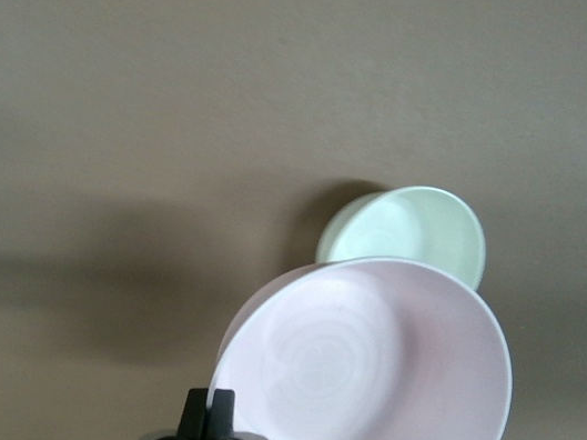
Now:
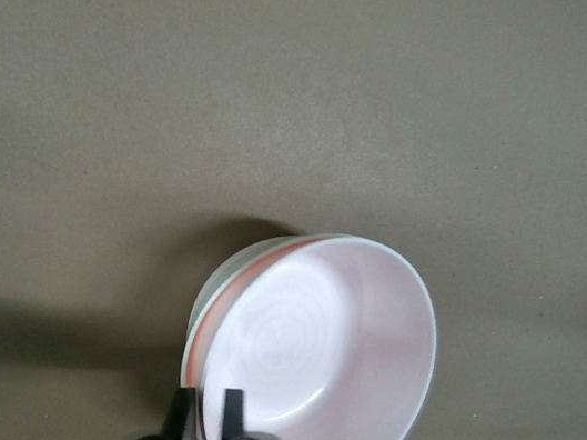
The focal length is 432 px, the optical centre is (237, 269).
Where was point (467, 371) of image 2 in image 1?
[516, 292]
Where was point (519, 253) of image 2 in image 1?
[558, 199]
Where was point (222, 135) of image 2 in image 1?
[341, 126]
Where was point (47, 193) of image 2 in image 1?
[235, 170]
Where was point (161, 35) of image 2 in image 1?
[305, 65]
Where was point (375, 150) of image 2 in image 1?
[444, 129]
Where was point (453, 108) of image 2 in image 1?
[502, 94]
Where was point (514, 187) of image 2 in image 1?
[552, 148]
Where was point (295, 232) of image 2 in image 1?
[388, 189]
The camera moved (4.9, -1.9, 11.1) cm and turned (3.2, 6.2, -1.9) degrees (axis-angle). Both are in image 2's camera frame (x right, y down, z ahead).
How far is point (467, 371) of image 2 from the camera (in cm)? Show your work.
In image 1: (516, 292)
Lens distortion: small
Without the rotation = (516, 292) rotated by (-3.2, -6.2, 1.9) degrees = (454, 322)
Shift in y = 322 − 371 = -49 px
Pixels from centre = 322 − 269 = 53 px
Depth = (focal length × move down − pixels from centre × move ahead) / shift = (432 × (-1.9) − 53 × 11.1) / (-49) = (-820.8 − 588.3) / (-49) = -1409.1 / (-49) = 28.8 cm
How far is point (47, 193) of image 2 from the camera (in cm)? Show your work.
In image 1: (235, 170)
Lens distortion: small
Without the rotation = (235, 170) rotated by (-3.2, -6.2, 1.9) degrees = (191, 194)
Shift in x = 191 − 47 = 144 px
Pixels from centre = 191 − 237 = -46 px
Depth = (focal length × move right − pixels from centre × move ahead) / shift = (432 × 4.9 − (-46) × 11.1) / 144 = (2116.8 − (-510.6)) / 144 = 2627.4 / 144 = 18.2 cm
